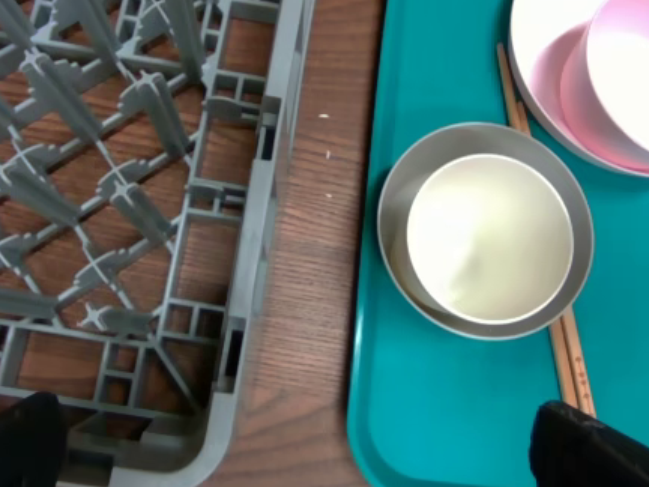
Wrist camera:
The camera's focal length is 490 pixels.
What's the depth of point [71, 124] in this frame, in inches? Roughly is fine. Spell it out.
ten inches
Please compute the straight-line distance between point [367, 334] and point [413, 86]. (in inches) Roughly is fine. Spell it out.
seven inches
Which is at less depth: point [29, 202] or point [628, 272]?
point [29, 202]
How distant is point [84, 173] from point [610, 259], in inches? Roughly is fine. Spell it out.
thirteen inches
